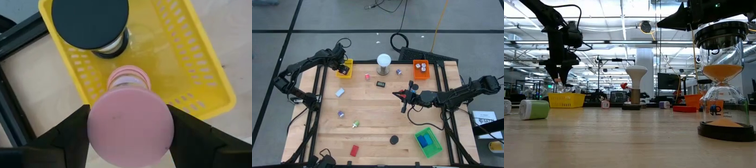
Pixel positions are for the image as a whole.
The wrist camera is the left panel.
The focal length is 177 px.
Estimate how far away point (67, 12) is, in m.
0.10
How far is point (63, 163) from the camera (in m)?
0.06
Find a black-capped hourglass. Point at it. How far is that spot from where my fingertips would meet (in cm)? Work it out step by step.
Where the fingertips would meet: at (125, 110), depth: about 11.0 cm
Black-capped hourglass: at (90, 13), depth: about 9.5 cm
Ahead = object depth - fingertip depth = 9.5 - 11.0 = -1.5 cm
Right of the fingertips: about -2.0 cm
Down from the fingertips: about -5.5 cm
Straight-line distance = sqrt(ahead^2 + right^2 + down^2) = sqrt((-1.5)^2 + (-2.0)^2 + (-5.5)^2) = 6.0 cm
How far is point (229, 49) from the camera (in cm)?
18.2
